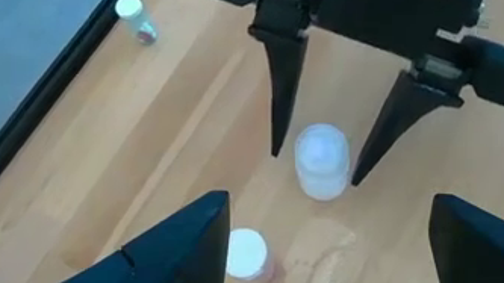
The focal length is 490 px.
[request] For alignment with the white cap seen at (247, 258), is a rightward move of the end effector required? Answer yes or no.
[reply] No.
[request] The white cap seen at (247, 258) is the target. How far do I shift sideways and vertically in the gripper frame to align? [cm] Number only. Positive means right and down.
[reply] -3.2, 9.7
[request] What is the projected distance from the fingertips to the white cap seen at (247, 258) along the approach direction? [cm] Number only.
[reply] 12.7
